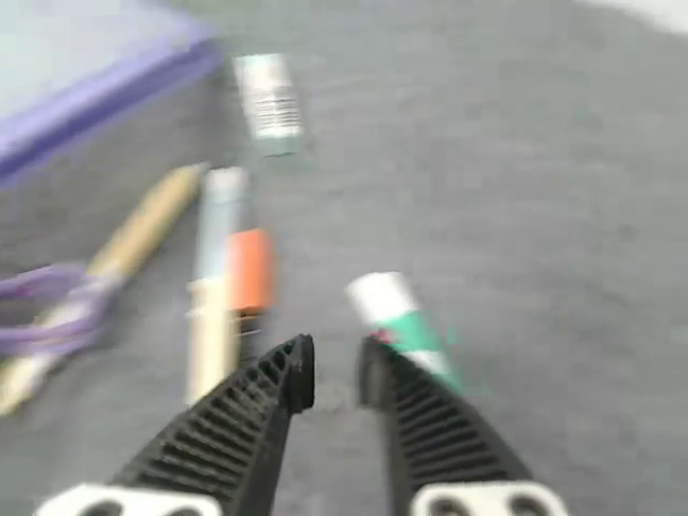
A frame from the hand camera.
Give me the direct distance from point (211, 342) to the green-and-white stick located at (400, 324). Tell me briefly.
Just about 0.086 m.
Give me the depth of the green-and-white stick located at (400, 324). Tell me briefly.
0.229 m or so.
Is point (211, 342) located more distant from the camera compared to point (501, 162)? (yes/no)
No.
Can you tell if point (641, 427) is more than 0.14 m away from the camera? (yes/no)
Yes.
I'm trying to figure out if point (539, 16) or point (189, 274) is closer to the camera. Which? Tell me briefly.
It looks like point (189, 274) is nearer.
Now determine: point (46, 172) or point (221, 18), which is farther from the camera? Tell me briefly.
Farther: point (221, 18)
